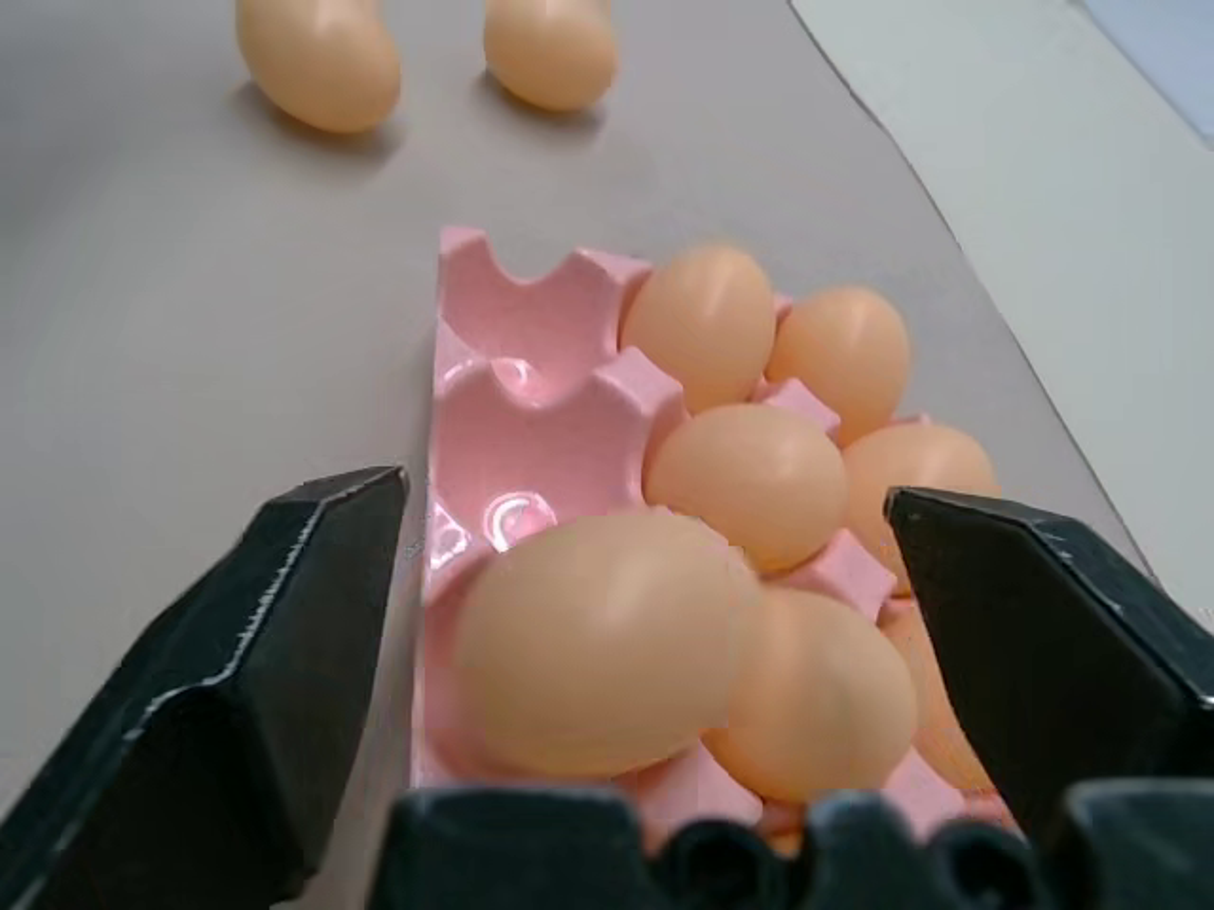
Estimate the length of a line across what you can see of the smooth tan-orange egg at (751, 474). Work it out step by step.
True size ≈ 3.9 cm
Edge pixels: (678, 429), (836, 527)
Size in the image = √((836 - 678)² + (527 - 429)²) = 186 px
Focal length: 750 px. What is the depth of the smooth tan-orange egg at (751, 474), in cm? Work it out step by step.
Distance = focal length · true size / size in the image = 750 · 3.9 / 186 = 15.7 cm
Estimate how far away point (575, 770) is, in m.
0.11
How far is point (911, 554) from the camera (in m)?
0.10
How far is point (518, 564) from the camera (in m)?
0.13
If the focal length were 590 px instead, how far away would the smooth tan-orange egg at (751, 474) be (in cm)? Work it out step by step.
Distance = focal length · true size / size in the image = 590 · 3.9 / 186 = 12.4 cm
